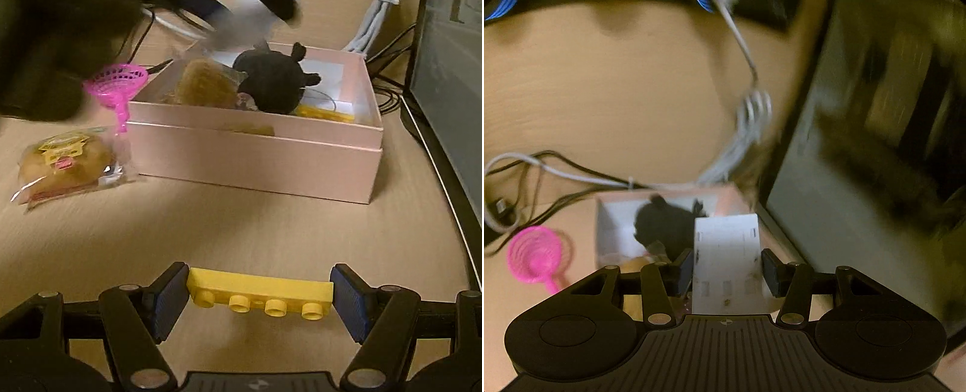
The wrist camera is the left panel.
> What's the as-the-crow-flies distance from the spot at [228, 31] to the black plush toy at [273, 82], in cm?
Roughly 15.5 cm.
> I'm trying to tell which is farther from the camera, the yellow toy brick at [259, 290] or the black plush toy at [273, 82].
The black plush toy.
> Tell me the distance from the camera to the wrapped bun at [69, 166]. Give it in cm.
Roughly 27.6 cm.
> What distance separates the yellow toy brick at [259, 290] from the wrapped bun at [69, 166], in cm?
Roughly 21.6 cm.
